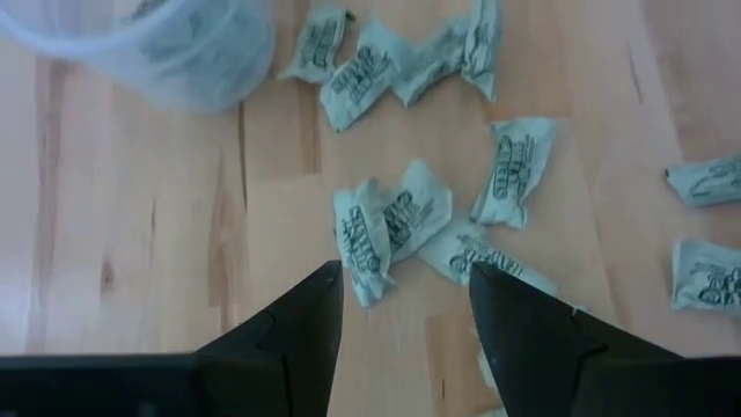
1. The gripper stays where it is. In which sideways direction in the picture should the green-and-white sachet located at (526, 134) be moved to line up with it?
left
2. Is the green packet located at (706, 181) sitting left or right of the green-and-white sachet in the photo?
right
